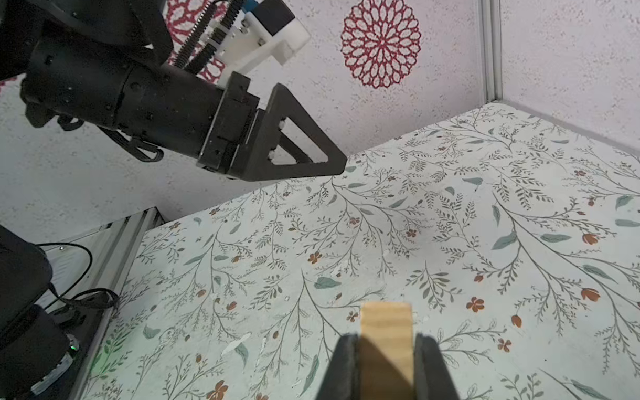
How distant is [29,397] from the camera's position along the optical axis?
43.1 centimetres

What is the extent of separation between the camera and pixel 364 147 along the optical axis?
0.759 m

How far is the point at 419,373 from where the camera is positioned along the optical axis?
0.247 ft

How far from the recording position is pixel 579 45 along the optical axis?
0.483 m

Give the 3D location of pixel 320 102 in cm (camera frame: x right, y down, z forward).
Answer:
(0.4, -18.4, 69.7)

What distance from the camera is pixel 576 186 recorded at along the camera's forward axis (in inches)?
16.10

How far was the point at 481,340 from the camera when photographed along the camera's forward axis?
304 millimetres

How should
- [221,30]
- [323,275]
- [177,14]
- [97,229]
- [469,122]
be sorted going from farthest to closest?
[97,229] → [469,122] → [177,14] → [323,275] → [221,30]

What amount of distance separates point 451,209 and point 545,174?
5.83 inches

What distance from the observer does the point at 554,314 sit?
29.6 centimetres

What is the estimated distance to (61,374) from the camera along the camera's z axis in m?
0.440

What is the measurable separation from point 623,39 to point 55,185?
0.925m

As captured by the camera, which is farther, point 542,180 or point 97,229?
point 97,229

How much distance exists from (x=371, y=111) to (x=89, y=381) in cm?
56.3

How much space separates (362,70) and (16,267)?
548 millimetres

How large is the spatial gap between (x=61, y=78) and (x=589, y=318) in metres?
0.427

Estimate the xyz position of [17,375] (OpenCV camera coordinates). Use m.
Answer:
(-0.272, 0.148, 0.410)

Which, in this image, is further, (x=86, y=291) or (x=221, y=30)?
(x=86, y=291)

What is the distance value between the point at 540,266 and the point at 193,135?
1.117 ft

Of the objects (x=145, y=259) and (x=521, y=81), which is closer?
(x=145, y=259)

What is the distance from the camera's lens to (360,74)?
0.686 metres

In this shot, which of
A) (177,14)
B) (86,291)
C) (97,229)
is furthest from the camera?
(97,229)

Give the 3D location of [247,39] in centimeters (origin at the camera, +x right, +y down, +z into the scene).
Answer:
(-5.7, -12.5, 29.4)
